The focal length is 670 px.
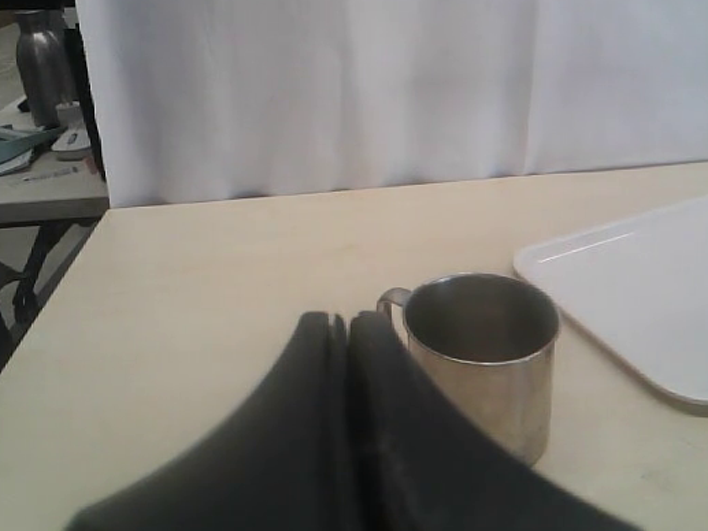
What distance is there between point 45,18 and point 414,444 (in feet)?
3.327

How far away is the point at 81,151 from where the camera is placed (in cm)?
86.4

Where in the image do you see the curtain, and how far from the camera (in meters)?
(463, 36), 0.595 meters

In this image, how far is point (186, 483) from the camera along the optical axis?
0.066 meters

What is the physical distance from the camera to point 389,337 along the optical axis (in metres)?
0.106

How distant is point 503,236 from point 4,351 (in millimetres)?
726

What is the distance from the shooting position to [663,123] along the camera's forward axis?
654 millimetres

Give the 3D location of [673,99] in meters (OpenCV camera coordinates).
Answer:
(0.304, -0.159, 0.639)

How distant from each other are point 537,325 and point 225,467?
0.315 metres

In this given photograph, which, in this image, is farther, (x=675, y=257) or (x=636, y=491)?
(x=675, y=257)

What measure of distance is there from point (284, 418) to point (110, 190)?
0.647 m

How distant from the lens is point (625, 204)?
62.1 cm

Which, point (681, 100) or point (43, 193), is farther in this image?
point (43, 193)

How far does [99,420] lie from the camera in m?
0.428

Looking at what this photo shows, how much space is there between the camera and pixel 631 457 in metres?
0.375

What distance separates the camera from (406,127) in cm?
64.6

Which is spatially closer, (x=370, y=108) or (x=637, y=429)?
(x=637, y=429)

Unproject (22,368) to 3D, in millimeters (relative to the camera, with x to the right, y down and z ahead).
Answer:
(-229, 71, 477)
